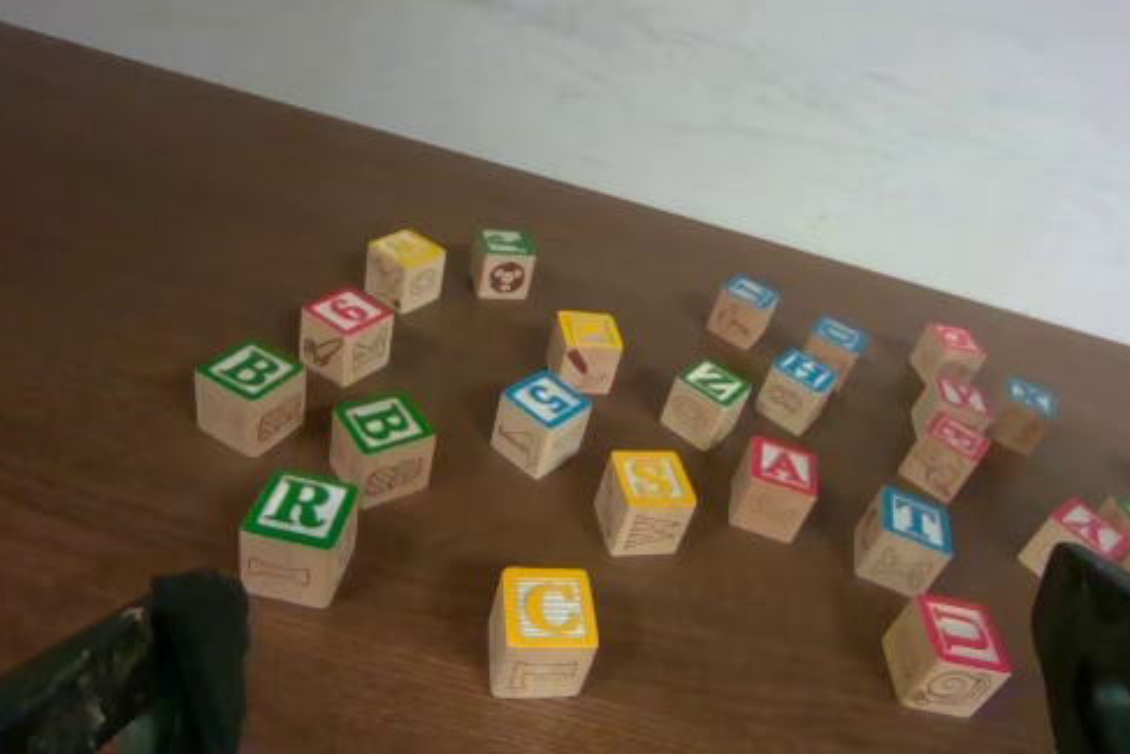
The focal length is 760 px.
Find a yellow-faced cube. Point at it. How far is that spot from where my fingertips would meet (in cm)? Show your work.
Where the fingertips would meet: at (610, 604), depth ~ 9.5 cm
Yellow-faced cube: at (541, 618), depth ~ 24.0 cm
Forward = object depth - fingertip depth = 24.0 - 9.5 = 14.5 cm
Right of the fingertips ~ -2.3 cm
Down from the fingertips ~ 5.6 cm
Straight-line distance = sqrt(forward**2 + right**2 + down**2) = sqrt(14.5**2 + (-2.3)**2 + 5.6**2) = 15.7 cm
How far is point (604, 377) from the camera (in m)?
0.39
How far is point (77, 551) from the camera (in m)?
0.25
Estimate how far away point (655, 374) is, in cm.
42.3
